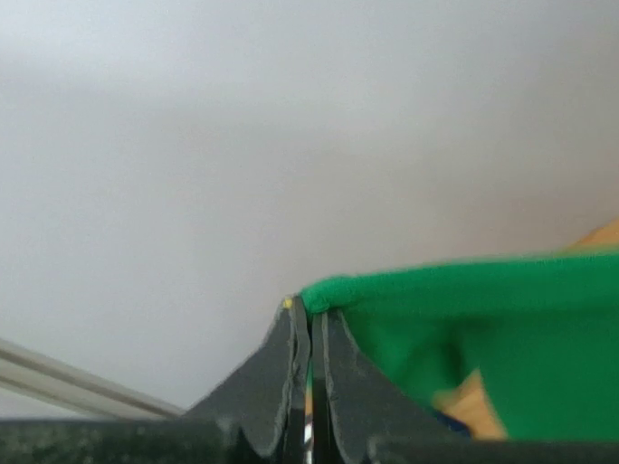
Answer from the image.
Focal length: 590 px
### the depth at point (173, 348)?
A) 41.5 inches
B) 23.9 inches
B

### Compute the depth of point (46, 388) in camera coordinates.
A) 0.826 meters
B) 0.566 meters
B

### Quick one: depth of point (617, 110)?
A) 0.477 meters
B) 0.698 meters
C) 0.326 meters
A

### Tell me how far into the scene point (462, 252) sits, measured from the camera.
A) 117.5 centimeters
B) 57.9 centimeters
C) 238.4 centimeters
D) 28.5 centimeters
B

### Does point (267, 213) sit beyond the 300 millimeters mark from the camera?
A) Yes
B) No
A

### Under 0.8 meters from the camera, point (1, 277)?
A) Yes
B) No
A

